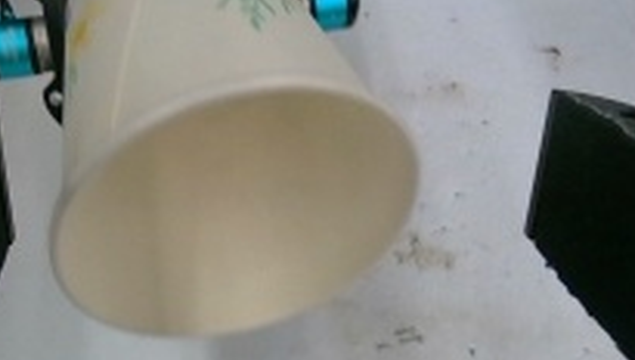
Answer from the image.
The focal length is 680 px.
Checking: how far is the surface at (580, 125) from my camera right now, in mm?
It's about 102 millimetres away.
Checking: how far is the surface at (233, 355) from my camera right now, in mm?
It's about 220 millimetres away.
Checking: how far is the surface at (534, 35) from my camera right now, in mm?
It's about 304 millimetres away.
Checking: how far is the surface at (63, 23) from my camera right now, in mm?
It's about 155 millimetres away.
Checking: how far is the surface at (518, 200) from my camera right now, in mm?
It's about 262 millimetres away.
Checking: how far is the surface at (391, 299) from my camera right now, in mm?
It's about 237 millimetres away.
